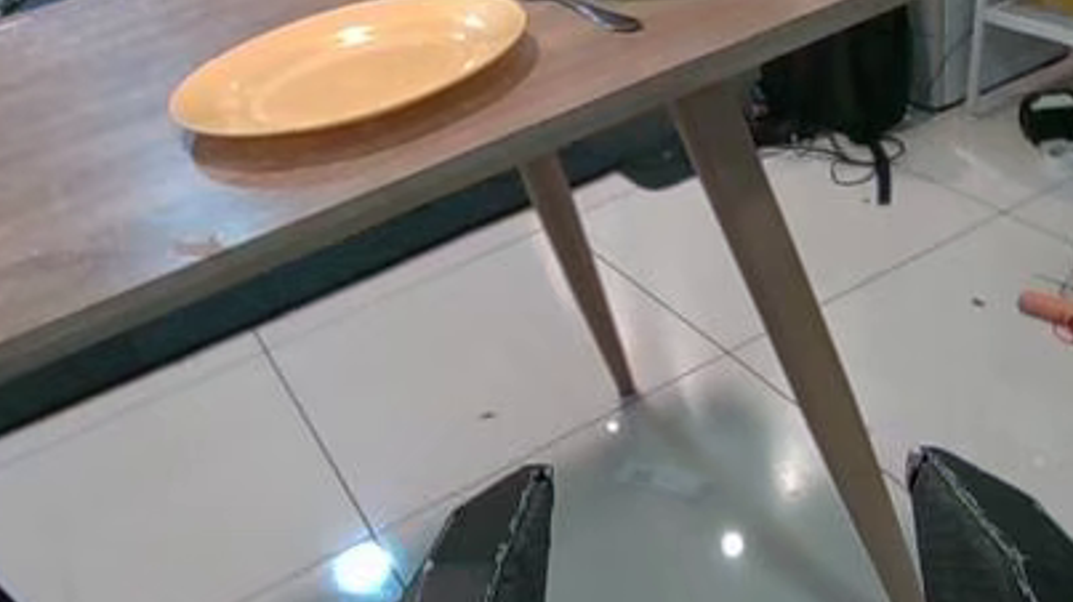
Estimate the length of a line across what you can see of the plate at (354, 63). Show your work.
Actual span ≈ 20.3 cm
Edges: (171, 113), (525, 17)
Span in pixels = √((525 − 171)² + (113 − 17)²) = 367 px
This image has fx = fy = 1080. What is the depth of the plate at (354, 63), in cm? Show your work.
Distance from the camera = focal length × actual span ÷ span in pixels = 1080 × 20.3 ÷ 367 = 59.7 cm
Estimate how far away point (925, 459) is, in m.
0.109
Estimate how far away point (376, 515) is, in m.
1.321
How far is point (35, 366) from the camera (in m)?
0.454
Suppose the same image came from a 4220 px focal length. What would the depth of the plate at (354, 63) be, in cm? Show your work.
Distance from the camera = focal length × actual span ÷ span in pixels = 4220 × 20.3 ÷ 367 = 233.4 cm
